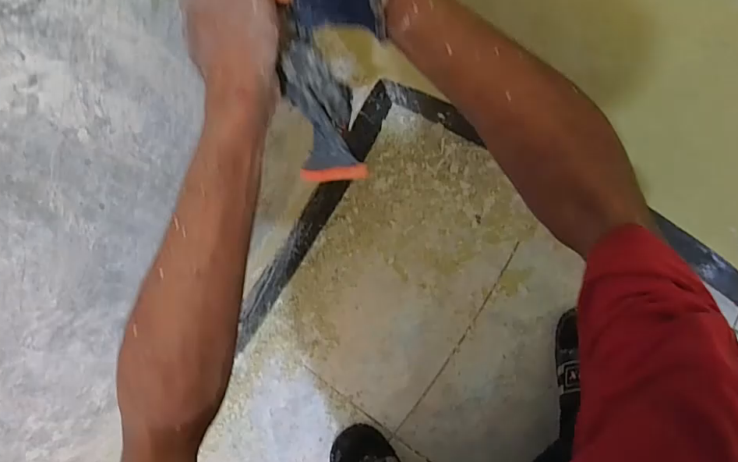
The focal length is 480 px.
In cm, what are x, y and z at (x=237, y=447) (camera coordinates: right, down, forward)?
(-20.2, 38.0, 75.2)

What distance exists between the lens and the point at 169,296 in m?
0.266

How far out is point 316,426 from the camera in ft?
2.380

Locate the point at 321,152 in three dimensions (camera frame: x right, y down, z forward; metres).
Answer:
(-0.038, -0.064, 0.387)

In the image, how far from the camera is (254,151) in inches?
10.93

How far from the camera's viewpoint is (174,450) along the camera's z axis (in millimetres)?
263

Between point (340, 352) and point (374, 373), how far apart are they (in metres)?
0.067

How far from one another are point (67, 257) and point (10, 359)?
0.449 ft

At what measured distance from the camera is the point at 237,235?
0.928 ft

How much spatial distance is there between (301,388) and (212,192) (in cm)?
55.3

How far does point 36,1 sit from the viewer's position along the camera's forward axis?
0.814 feet

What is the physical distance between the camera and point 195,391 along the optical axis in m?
0.277

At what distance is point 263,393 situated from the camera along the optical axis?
30.00 inches

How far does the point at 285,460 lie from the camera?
0.723 m

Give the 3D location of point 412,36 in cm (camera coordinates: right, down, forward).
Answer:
(3.3, -11.9, 28.6)
